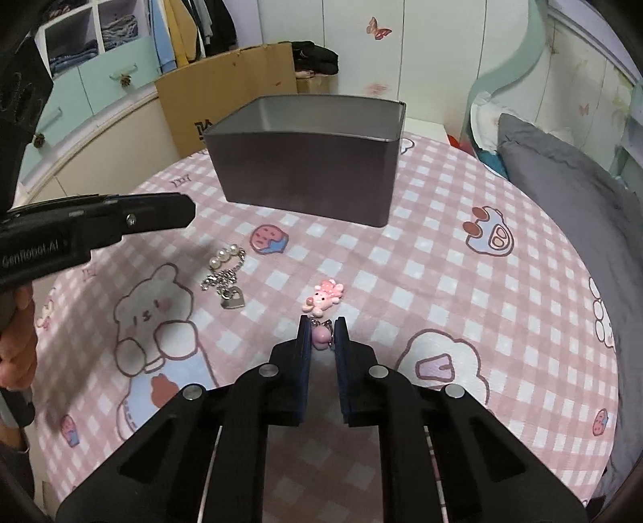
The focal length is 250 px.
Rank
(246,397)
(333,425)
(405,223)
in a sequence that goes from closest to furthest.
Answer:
(246,397) < (333,425) < (405,223)

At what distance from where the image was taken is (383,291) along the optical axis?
0.464ft

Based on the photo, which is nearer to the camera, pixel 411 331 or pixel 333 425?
pixel 333 425

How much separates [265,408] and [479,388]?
110 mm

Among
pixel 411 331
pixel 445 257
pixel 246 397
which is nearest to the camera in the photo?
pixel 246 397

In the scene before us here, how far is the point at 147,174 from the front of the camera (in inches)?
30.15

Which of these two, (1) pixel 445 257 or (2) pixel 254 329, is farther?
(1) pixel 445 257

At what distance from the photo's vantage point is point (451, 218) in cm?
17.7

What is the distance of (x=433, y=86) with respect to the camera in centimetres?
92.8

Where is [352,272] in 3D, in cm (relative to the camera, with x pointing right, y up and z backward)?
(2.0, -0.6, -15.1)

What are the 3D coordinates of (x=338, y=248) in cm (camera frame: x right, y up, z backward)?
(1.2, 0.9, -16.3)

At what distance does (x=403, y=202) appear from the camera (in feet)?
0.621

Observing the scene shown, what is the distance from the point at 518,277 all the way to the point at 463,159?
0.158 meters

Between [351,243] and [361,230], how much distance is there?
0.60 inches

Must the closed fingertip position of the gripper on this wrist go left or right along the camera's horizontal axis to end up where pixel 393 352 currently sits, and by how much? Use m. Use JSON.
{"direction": "right", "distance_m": 0.037}

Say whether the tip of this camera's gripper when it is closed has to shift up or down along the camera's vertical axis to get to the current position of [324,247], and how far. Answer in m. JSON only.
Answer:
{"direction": "up", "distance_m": 0.046}

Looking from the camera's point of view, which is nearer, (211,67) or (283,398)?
(283,398)

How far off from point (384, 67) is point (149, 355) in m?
1.383

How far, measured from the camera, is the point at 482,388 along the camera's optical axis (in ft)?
0.326

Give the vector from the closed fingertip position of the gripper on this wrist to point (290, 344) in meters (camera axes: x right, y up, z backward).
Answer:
(-0.013, 0.004, 0.033)

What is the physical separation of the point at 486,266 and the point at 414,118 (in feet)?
4.243

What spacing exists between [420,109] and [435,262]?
4.236 feet

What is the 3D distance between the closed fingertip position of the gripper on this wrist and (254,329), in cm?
3.8

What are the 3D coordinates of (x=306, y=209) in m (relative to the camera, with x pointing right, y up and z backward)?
(-0.010, 0.039, -0.183)

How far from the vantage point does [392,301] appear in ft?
0.451

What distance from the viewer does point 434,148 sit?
243 millimetres

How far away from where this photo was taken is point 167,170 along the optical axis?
26.0 centimetres
